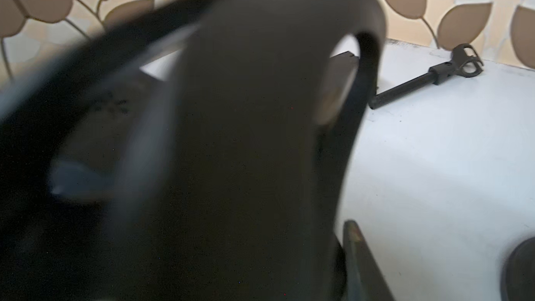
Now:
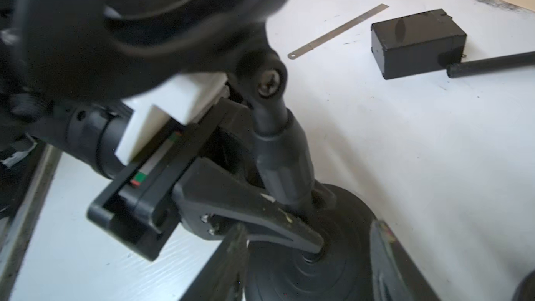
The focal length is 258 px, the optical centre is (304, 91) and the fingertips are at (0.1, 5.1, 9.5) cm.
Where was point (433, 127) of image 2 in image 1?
[378, 159]
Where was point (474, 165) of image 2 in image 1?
[422, 183]
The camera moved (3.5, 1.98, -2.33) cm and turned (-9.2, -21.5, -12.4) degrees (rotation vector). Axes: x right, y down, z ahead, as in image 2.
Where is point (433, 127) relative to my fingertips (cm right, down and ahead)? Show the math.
Match in image 1: (378, 159)
Lens distortion: small
Corrected for the turn = (378, 159) rotated by (9.2, 21.5, 12.4) degrees = (480, 152)
Disparity in x = 480 - 433 = 47 px
Pixels from centre = 480 - 304 = 176 px
Depth = (focal length * move right - pixels from centre * move ahead) / disparity = (258 * 3.5 - 176 * (-2.33)) / 47 = (903 - (-410.08)) / 47 = 1313.08 / 47 = 27.9 cm
Right of the camera ≈ 13.9 cm
Down from the camera ≈ 3.6 cm
From the fingertips = (right, down, depth) - fingertips = (13.9, 3.6, 27.9) - (0.1, 5.1, 9.5) = (13.8, -1.5, 18.4) cm
Between the fingers? no
